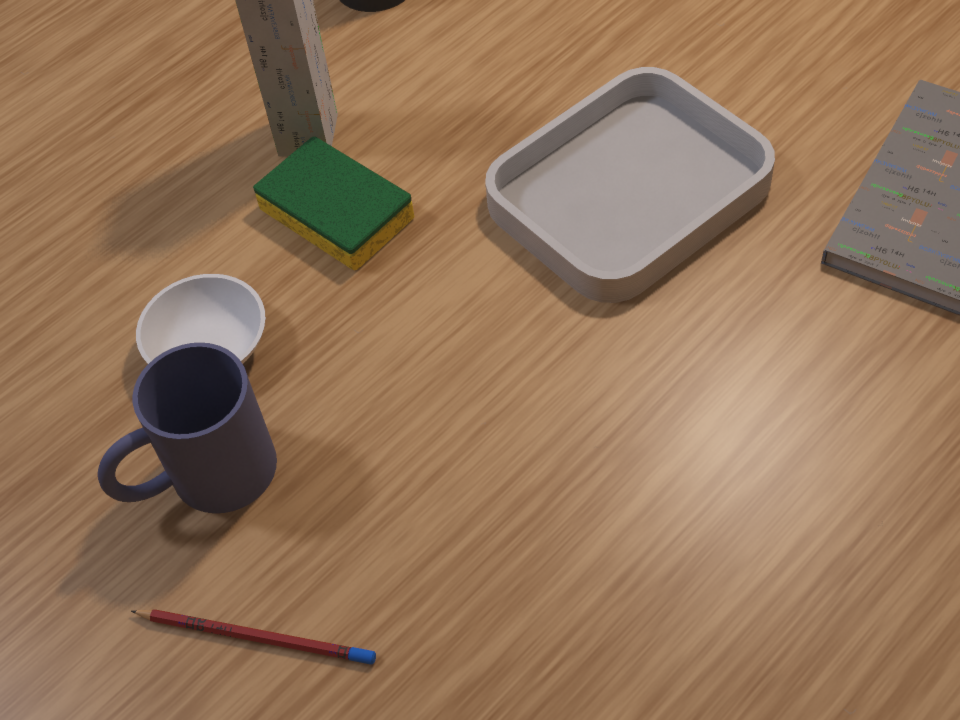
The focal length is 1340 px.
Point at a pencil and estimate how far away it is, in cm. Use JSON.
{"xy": [259, 635], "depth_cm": 76.1}
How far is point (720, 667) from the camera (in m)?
0.74
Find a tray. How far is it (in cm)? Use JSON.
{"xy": [629, 183], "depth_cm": 94.4}
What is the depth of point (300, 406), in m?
0.86
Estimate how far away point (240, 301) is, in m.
0.89
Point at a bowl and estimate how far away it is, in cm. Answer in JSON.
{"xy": [202, 316], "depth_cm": 89.9}
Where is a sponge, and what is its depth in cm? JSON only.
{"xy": [334, 202], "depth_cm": 92.4}
